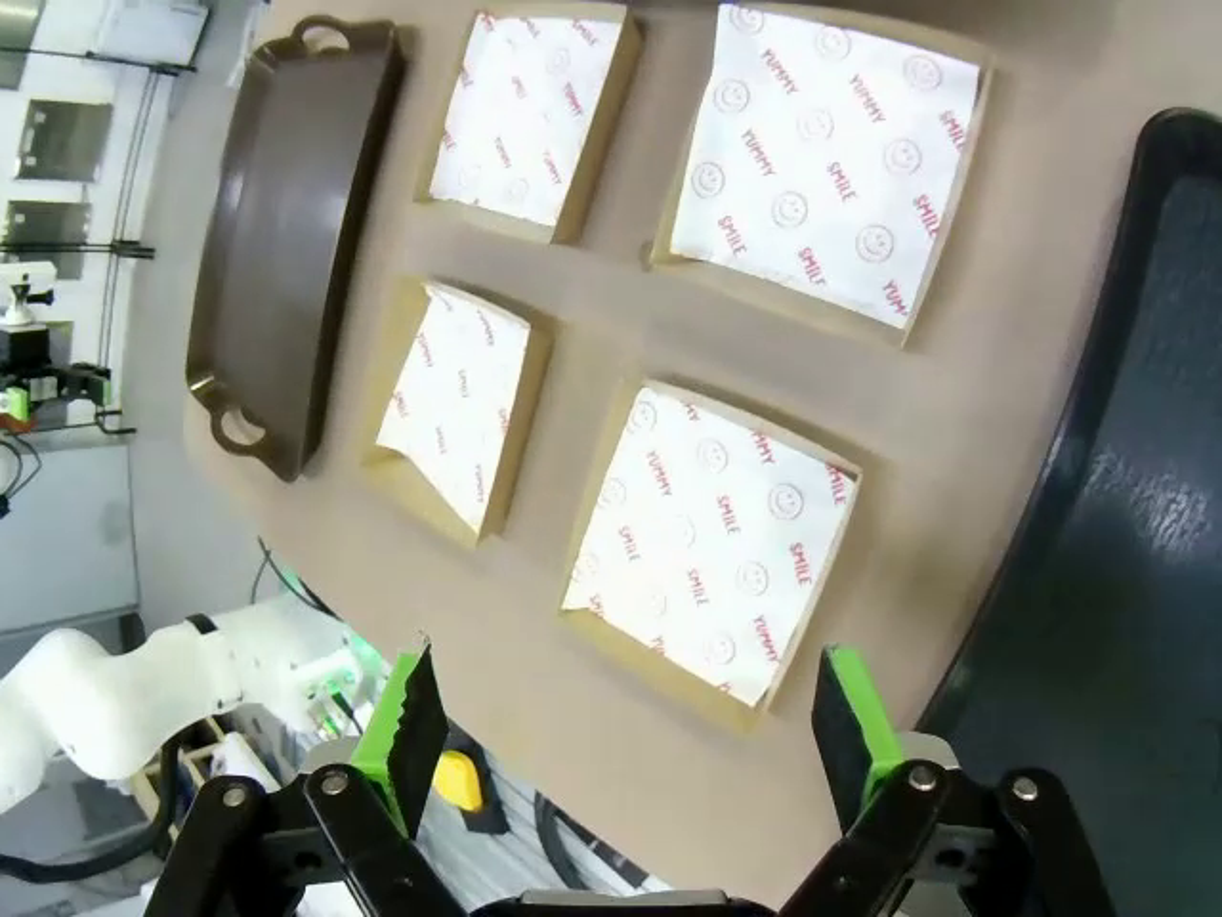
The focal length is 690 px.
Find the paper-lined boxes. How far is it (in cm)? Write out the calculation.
Position in the image: (716, 547)
Endpoints: (585, 503), (815, 601)
Span in pixels = sqrt((815 - 585)^2 + (601 - 503)^2) = 250 px
Physical span ≈ 12.9 cm
Distance from the camera = focal length * physical span / span in pixels = 690 * 12.9 / 250 = 35.6 cm
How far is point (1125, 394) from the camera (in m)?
0.231
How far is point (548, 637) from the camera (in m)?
0.424
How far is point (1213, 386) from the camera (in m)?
0.208
